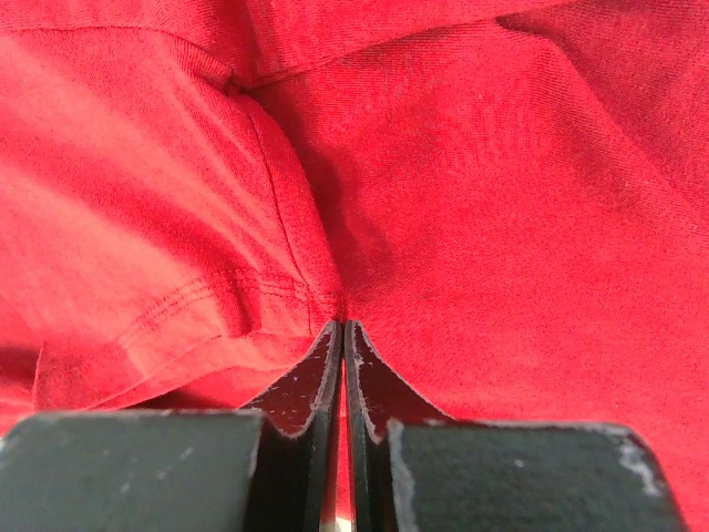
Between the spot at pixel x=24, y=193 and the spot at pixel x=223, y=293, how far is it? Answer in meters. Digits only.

0.099

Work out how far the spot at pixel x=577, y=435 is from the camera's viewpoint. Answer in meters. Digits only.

0.033

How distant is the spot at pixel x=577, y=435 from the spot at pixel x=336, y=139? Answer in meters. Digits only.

0.127

